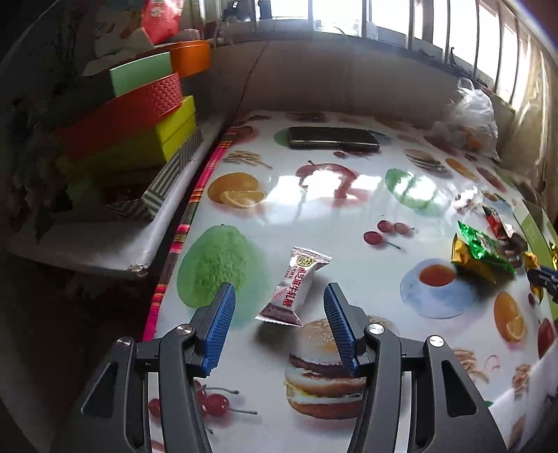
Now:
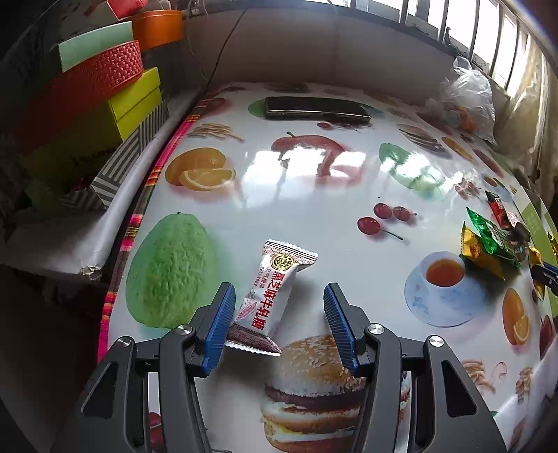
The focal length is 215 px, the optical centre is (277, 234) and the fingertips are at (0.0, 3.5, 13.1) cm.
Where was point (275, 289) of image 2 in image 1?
[300, 279]
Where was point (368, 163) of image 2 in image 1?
[375, 187]
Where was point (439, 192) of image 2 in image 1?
[435, 209]
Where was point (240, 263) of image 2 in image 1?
[273, 263]
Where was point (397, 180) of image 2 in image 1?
[399, 200]
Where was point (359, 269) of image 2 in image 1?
[363, 270]
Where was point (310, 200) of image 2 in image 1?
[326, 217]
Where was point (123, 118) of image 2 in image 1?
[167, 142]
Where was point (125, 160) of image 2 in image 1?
[169, 178]
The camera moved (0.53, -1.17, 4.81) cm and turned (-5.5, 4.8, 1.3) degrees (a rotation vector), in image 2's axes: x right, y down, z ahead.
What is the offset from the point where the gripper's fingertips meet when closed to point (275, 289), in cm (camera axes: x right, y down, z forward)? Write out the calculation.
In image 1: (300, 279)
Lens distortion: small
Without the rotation = (300, 279) rotated by (5.5, -4.8, -1.3) degrees = (282, 257)
Disparity in y = 257 - 289 = -32 px
Pixels from centre = 257 - 234 = 23 px
Depth = (focal length * move down - pixels from centre * move ahead) / disparity = (215 * (-1.17) - 23 * 4.81) / (-32) = (-251.55 - 110.63) / (-32) = -362.18 / (-32) = 11.3 cm
Right of the camera = (x - centre x) * depth / focal length = (275 - 277) * 11.3 / 215 = -0.1 cm
Down from the camera = (y - centre y) * depth / focal length = (289 - 234) * 11.3 / 215 = 2.9 cm
Offset = (right, down, depth) - fingertips = (-0.1, 2.9, 11.3) - (0.0, 3.5, 13.1) = (-0.1, -0.6, -1.8) cm
Between the fingers? yes
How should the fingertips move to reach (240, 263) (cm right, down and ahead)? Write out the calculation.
In image 1: (273, 263)
Lens distortion: small
Without the rotation = (273, 263) rotated by (5.5, -4.8, -1.3) degrees = (255, 243)
Disparity in y = 243 - 263 = -20 px
Pixels from centre = 243 - 234 = 9 px
Depth = (focal length * move down - pixels from centre * move ahead) / disparity = (215 * (-1.17) - 9 * 4.81) / (-20) = (-251.55 - 43.29) / (-20) = -294.84 / (-20) = 14.7 cm
Right of the camera = (x - centre x) * depth / focal length = (240 - 277) * 14.7 / 215 = -2.5 cm
Down from the camera = (y - centre y) * depth / focal length = (263 - 234) * 14.7 / 215 = 2.0 cm
Offset = (right, down, depth) - fingertips = (-2.5, 2.0, 14.7) - (0.0, 3.5, 13.1) = (-2.5, -1.5, 1.6) cm
Between the fingers? no
